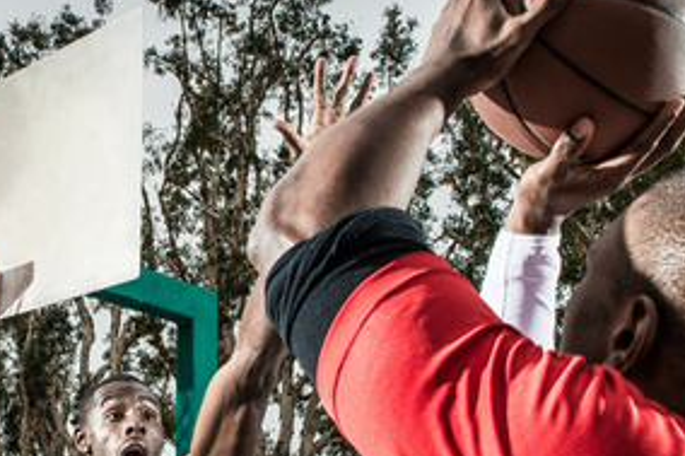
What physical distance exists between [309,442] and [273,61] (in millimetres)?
5070

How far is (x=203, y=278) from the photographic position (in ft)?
46.9

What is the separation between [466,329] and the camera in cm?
86

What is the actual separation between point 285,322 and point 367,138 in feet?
0.62

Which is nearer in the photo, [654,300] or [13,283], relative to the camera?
[654,300]

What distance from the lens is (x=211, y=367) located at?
19.8ft

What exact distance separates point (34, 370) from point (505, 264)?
550 inches

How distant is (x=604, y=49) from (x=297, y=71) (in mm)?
13662

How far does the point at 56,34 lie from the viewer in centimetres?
1586

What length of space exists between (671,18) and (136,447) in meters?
2.61

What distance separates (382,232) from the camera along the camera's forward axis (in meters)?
0.93

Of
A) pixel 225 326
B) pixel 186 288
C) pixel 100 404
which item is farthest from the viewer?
pixel 225 326

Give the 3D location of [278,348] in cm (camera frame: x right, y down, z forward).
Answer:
(-18, 34, 309)

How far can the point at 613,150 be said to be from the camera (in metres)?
1.63

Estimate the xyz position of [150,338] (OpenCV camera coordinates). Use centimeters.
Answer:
(-254, 147, 1454)

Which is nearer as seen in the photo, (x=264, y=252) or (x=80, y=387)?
(x=264, y=252)

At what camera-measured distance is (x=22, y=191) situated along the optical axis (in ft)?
20.8

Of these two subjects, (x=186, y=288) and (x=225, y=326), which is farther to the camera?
(x=225, y=326)

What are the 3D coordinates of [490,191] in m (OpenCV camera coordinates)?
(1.69, -0.40, 13.62)

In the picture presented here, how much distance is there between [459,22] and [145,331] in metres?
13.7

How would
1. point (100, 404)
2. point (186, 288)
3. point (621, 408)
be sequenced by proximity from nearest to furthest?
point (621, 408), point (100, 404), point (186, 288)

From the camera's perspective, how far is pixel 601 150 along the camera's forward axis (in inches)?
63.7

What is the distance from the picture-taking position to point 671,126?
1583mm
